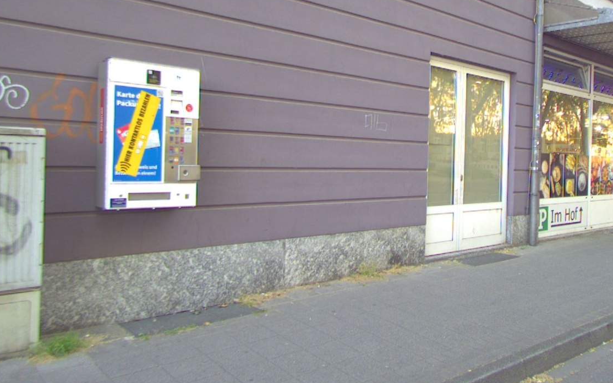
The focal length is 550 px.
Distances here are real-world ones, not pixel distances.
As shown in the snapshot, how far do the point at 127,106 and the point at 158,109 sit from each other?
0.21 meters

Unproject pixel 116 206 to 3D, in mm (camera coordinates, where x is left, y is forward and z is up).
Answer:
(1310, 3995, -94)

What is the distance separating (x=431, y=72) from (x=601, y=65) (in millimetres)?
5696

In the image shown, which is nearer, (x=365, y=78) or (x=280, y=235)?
(x=280, y=235)

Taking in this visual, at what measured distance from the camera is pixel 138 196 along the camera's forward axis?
13.4ft

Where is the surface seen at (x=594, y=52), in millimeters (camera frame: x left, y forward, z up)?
(-5018, 8943, 2324)

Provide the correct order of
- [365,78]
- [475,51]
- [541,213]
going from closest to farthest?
[365,78]
[475,51]
[541,213]

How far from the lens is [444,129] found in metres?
6.83

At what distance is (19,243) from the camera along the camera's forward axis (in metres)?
3.60

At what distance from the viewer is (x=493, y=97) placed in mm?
7459

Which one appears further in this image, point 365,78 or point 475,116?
point 475,116

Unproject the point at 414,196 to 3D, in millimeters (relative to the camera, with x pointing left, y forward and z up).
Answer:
(-1270, 6295, -56)

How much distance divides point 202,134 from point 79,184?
1007mm

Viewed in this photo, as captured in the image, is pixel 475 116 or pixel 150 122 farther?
pixel 475 116

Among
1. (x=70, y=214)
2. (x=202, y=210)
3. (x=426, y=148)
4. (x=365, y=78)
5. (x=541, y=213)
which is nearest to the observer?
(x=70, y=214)

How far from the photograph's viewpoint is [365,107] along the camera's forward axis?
5747 mm

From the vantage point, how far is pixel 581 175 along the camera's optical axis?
29.9ft

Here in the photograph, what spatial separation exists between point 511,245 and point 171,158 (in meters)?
5.20

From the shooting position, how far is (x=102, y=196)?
4.12m

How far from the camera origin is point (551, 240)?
26.9ft

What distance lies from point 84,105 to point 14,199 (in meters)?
0.84

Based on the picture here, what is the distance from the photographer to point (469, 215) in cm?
719

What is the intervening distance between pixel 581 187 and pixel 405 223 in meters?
4.69
